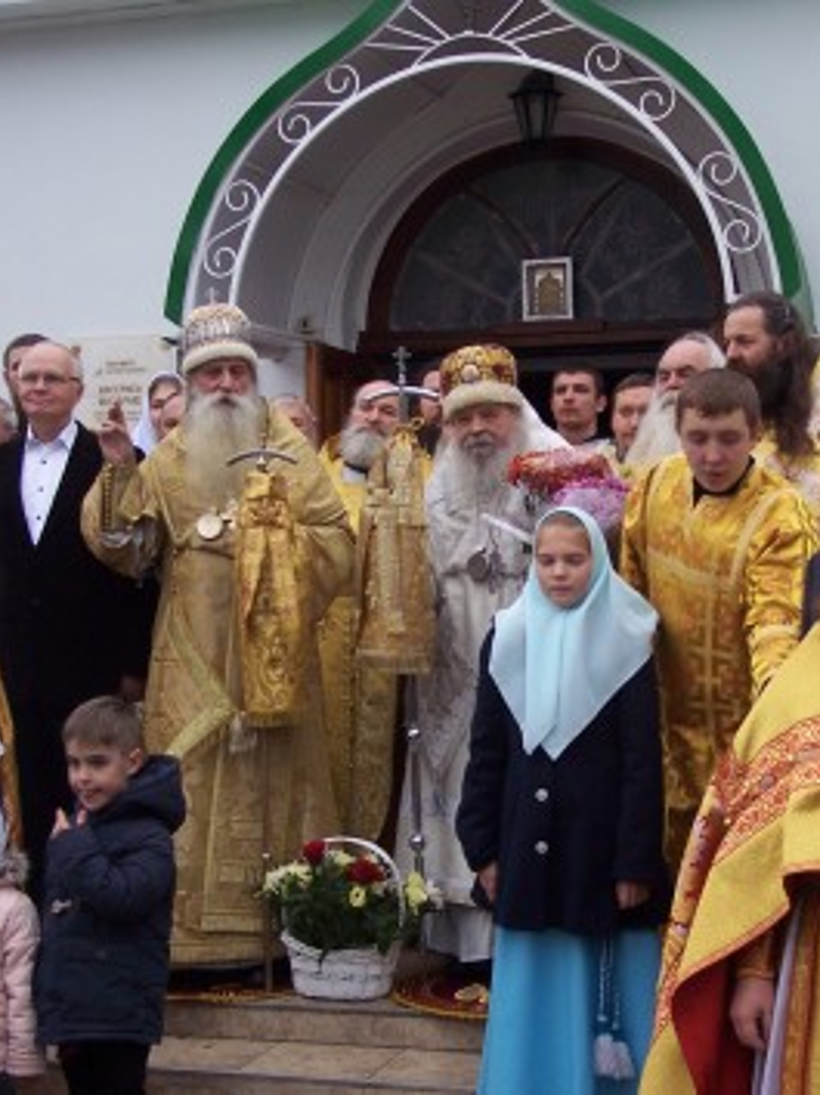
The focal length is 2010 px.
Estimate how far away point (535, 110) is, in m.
9.820
